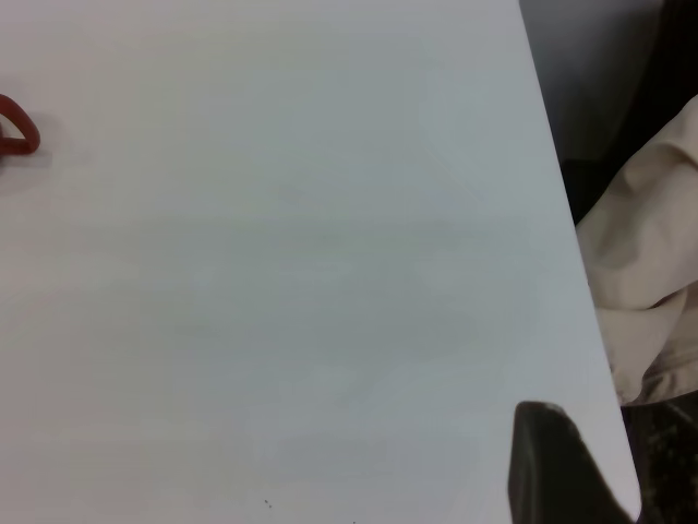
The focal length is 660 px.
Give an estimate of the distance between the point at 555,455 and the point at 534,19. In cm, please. 104.2 centimeters
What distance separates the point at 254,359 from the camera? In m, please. 0.491 meters
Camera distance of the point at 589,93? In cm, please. 114.2 centimeters
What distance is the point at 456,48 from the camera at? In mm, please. 654 millimeters
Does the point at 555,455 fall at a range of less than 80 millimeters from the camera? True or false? false
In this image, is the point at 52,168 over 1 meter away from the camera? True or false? false
